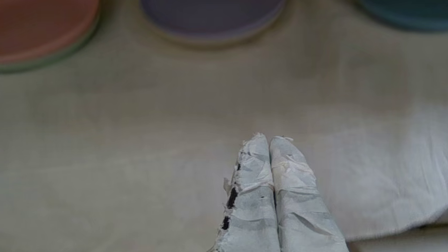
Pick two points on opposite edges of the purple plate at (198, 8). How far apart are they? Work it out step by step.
Actual size ≈ 17.0 cm
Edge pixels: (142, 8), (282, 8)
Size in pixels = 282 - 142 = 140 px
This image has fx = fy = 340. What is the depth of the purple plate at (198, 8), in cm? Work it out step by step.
Depth = focal length · actual size / size in pixels = 340 · 17.0 / 140 = 41.3 cm
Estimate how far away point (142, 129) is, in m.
0.39
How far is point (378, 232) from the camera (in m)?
0.45
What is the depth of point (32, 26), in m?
0.43
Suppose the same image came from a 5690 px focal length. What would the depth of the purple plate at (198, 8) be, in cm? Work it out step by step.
Depth = focal length · actual size / size in pixels = 5690 · 17.0 / 140 = 690.9 cm
